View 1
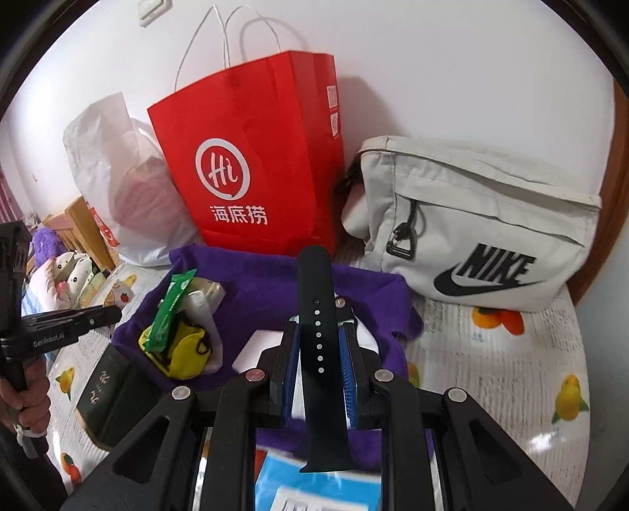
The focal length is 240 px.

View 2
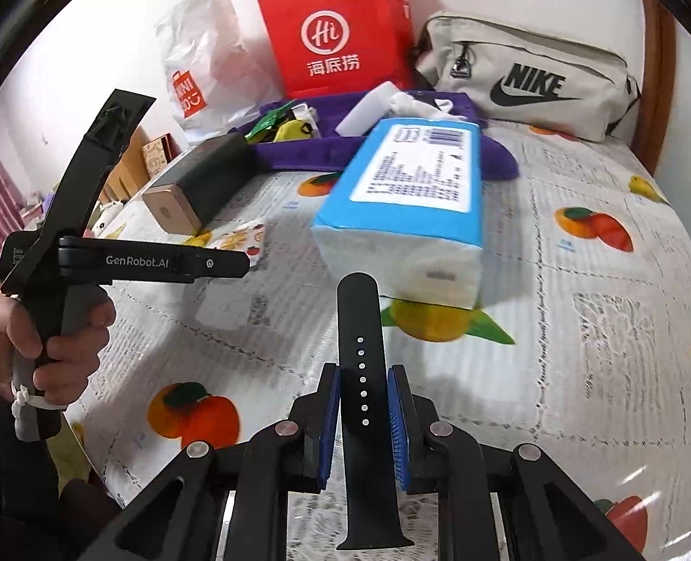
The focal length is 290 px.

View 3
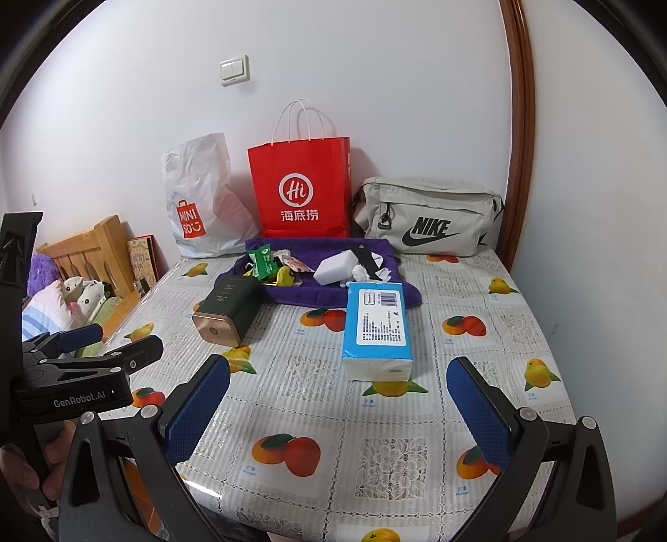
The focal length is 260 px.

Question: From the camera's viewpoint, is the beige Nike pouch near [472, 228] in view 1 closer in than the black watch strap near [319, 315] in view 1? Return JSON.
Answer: {"result": false}

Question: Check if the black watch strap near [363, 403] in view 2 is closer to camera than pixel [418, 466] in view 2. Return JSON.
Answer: {"result": false}

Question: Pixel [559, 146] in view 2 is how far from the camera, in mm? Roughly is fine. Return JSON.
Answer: {"result_mm": 284}

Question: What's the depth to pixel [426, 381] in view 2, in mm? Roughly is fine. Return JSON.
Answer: {"result_mm": 138}

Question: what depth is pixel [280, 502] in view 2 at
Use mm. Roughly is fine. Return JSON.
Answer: {"result_mm": 52}

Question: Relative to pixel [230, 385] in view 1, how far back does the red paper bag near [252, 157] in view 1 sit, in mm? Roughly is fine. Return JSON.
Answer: {"result_mm": 164}

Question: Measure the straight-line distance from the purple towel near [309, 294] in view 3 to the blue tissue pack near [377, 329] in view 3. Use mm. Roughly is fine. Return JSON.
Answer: {"result_mm": 167}

